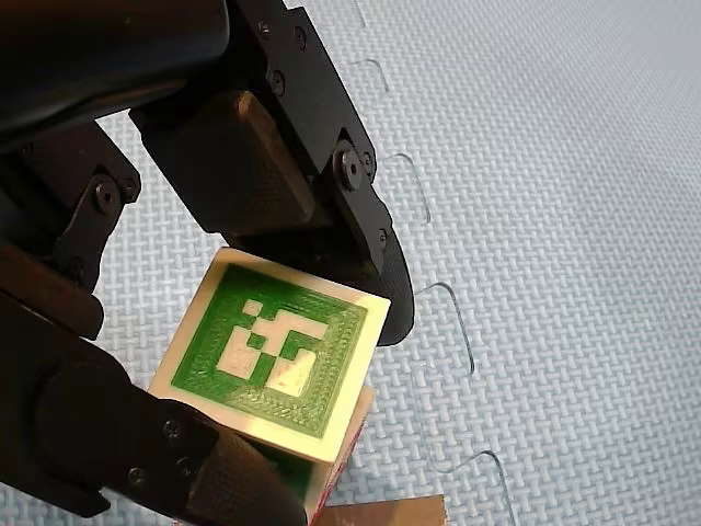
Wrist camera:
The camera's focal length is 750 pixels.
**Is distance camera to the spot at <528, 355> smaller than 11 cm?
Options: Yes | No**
No

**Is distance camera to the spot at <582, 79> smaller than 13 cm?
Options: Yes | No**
No

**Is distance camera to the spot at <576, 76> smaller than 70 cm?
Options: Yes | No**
Yes

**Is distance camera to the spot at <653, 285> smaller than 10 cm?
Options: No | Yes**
No

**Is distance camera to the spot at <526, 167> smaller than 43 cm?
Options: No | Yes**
Yes

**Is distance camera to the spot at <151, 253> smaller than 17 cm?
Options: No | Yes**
No

